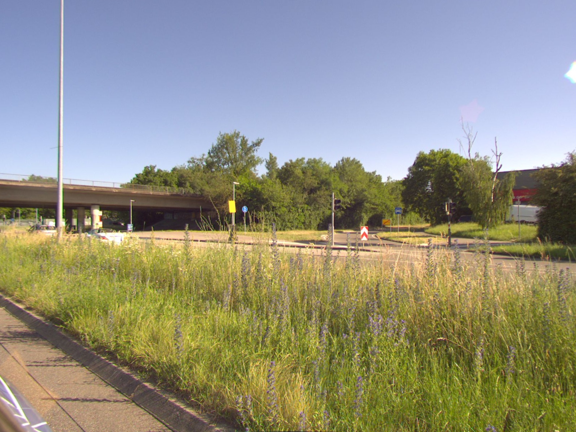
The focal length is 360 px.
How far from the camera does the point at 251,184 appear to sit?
6116 cm

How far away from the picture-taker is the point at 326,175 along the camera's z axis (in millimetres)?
72994

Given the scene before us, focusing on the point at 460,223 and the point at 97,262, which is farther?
the point at 460,223

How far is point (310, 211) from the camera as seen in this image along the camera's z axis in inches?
2521

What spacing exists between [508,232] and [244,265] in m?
31.8

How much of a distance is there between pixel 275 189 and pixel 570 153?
4079 cm

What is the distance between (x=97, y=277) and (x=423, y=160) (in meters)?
64.0

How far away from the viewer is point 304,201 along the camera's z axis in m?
65.9

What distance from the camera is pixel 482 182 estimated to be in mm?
34103

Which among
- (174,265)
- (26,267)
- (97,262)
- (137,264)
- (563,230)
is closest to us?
(174,265)

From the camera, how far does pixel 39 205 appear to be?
2170 inches

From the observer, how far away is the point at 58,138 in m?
13.0

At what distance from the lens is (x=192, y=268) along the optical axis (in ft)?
21.1

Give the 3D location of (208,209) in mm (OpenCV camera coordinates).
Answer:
(-14619, -1141, 66930)

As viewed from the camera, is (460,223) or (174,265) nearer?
(174,265)

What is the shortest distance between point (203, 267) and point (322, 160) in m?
67.3

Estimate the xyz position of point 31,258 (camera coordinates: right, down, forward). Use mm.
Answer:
(-7076, 1143, 10076)

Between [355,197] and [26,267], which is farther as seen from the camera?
[355,197]

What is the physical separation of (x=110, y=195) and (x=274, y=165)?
98.4 ft

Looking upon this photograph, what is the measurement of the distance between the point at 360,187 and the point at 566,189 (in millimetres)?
52832

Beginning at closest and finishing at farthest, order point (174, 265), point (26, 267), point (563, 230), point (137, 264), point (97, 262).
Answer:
point (174, 265), point (137, 264), point (97, 262), point (26, 267), point (563, 230)

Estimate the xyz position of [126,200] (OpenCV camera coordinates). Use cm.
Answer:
(-2513, -231, 5660)

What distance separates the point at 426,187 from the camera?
202 ft
